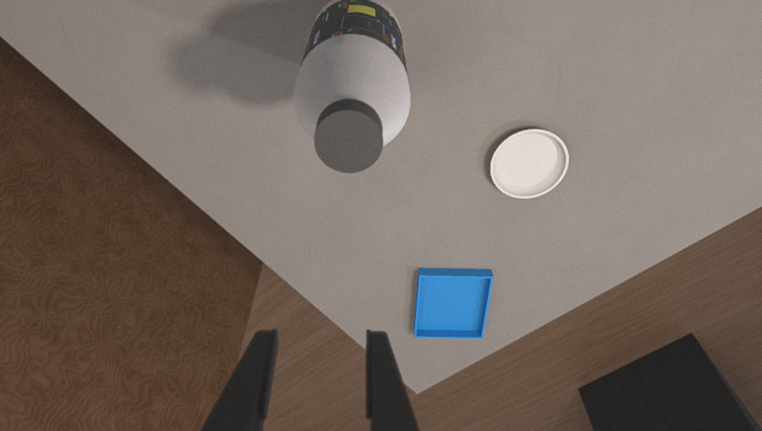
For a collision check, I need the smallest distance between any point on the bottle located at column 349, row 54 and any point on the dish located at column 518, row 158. 9.4 cm
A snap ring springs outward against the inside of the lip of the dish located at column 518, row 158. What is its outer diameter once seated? 5.2 cm
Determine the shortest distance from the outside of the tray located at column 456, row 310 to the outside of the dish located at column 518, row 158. 7.5 cm
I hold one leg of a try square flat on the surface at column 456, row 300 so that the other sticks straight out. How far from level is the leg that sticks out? 90 degrees
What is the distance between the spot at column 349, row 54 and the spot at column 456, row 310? 29.4 cm
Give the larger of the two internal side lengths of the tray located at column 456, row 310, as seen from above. 6.6 cm
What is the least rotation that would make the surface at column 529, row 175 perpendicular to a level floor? 90 degrees
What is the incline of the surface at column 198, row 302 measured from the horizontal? 90 degrees
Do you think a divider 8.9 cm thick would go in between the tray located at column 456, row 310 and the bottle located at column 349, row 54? yes
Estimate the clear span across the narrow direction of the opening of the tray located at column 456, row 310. 5.7 cm
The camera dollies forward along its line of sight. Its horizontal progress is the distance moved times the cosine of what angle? 57 degrees
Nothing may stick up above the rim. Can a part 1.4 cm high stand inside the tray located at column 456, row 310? no
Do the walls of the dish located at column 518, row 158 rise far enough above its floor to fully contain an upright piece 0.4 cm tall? yes
